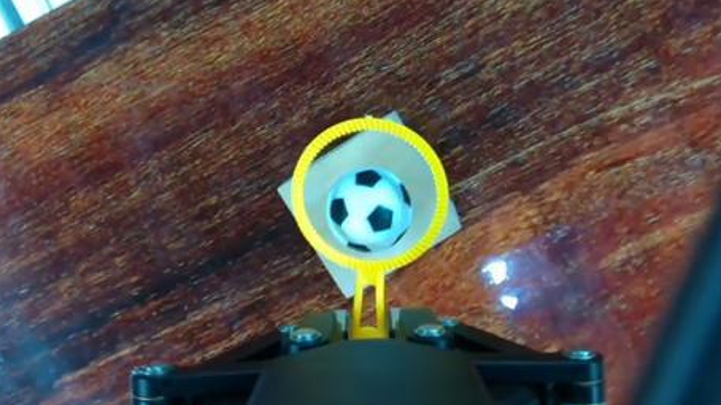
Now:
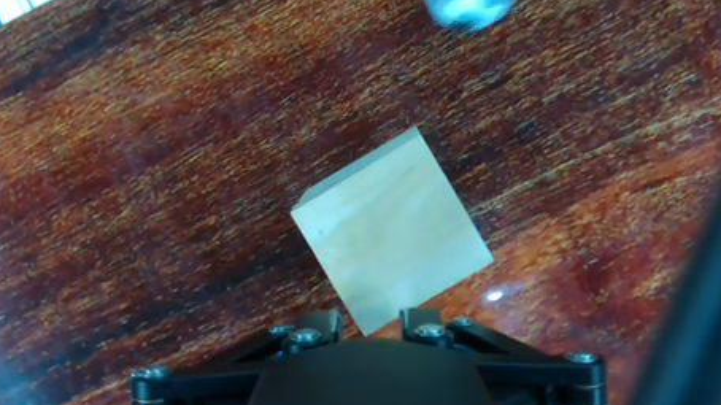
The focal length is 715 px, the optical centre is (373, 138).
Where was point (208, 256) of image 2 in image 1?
[211, 233]
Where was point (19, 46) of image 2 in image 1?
[40, 44]
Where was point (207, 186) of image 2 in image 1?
[209, 169]
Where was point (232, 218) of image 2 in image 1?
[232, 198]
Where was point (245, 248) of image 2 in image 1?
[244, 225]
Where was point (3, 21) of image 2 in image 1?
[26, 21]
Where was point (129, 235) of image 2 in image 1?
[139, 215]
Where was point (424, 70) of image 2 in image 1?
[404, 61]
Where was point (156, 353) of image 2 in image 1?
[165, 321]
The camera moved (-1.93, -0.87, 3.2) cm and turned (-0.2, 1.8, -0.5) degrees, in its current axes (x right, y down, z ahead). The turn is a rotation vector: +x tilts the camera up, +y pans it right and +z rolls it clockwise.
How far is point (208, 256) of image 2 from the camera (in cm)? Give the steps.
Same point in image 1: (211, 233)
Lens distortion: small
Corrected for the turn = (211, 233) rotated by (0.2, -1.8, 0.5) degrees = (186, 230)
Disparity in y = 230 − 256 = -26 px
Pixels from centre = 230 − 138 = 92 px
Depth = (focal length × move down − pixels from centre × move ahead) / disparity = (715 × (-0.87) − 92 × 3.2) / (-26) = (-622.05 − 294.4) / (-26) = -916.45 / (-26) = 35.2 cm
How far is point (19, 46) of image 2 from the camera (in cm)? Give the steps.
Same point in image 1: (40, 44)
Lens distortion: small
Corrected for the turn = (40, 44) rotated by (0.2, -1.8, 0.5) degrees = (13, 37)
Disparity in y = 37 − 46 = -9 px, too small to triangulate
Depth ≈ 34.2 cm
